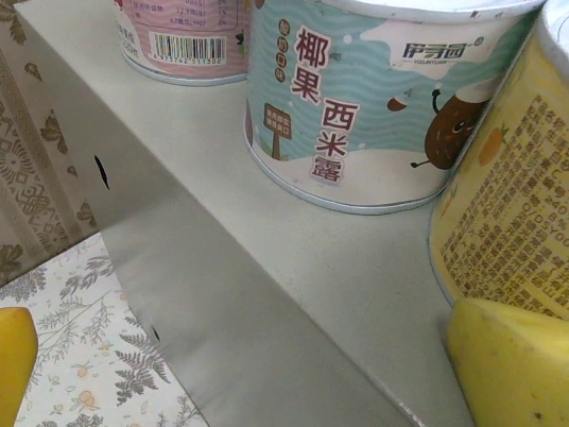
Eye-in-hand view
- If the gripper moved sideways into the yellow can at (x=516, y=204), which side of the gripper, left or right, would trail behind the contact, as the camera sees it?
- Left
- If only the gripper can be moved, which way, left or right, should it go in the camera image to line up with the yellow can at (x=516, y=204)?
- Right
- If I flick the pink can at (x=176, y=2) sideways toward whichever left-or-right border of the image is farthest, does it go left or right?
- Right
- From the camera's viewpoint, on which side of the pink can at (x=176, y=2) is the teal can at (x=388, y=75) not located: left or right?
- Left
- Which of the yellow can at (x=516, y=204) or the pink can at (x=176, y=2) leaves more empty space between itself and the top of the image?
- The yellow can
- Suppose the teal can at (x=388, y=75) and the pink can at (x=176, y=2) were aligned directly in front of the lens, one behind the other. Which would be hidden, the pink can at (x=176, y=2) or the teal can at (x=388, y=75)?
- The pink can
